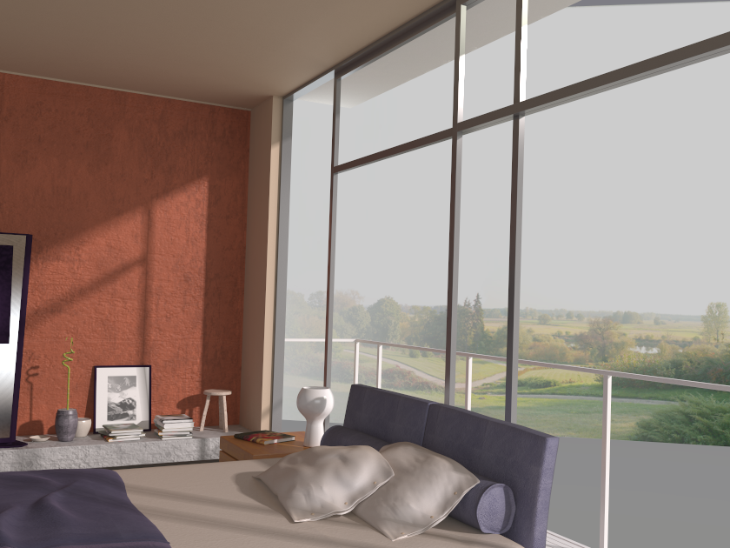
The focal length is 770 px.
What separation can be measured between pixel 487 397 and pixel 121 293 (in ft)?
57.5

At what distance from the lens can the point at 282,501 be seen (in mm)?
3143

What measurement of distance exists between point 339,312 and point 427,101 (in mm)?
7021

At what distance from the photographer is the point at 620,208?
2219 centimetres

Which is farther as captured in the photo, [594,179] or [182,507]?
[594,179]

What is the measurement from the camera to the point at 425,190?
23464 mm

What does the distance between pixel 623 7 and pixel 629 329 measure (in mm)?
9428

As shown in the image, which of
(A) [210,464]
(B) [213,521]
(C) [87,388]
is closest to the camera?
(B) [213,521]

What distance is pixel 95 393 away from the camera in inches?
254

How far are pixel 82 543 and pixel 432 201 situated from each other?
21.3m

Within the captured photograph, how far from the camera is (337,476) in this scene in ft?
10.4

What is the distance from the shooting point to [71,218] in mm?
6445

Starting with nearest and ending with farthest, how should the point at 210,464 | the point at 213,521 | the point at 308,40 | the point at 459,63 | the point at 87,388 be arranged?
the point at 213,521 → the point at 210,464 → the point at 459,63 → the point at 308,40 → the point at 87,388

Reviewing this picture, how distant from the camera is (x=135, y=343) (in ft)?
21.8

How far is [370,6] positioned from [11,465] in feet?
13.4

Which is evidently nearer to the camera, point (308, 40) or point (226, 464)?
point (226, 464)

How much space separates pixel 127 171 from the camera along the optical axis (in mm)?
6651

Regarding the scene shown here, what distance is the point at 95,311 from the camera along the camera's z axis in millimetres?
6512

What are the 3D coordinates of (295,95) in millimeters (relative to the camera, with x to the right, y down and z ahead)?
(-583, -1495, 6496)

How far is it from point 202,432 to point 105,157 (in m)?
2.46

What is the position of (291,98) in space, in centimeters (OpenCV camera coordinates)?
(-62, -149, 661)

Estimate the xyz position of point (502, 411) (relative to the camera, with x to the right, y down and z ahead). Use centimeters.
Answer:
(409, 406, 2267)

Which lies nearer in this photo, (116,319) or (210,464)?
(210,464)
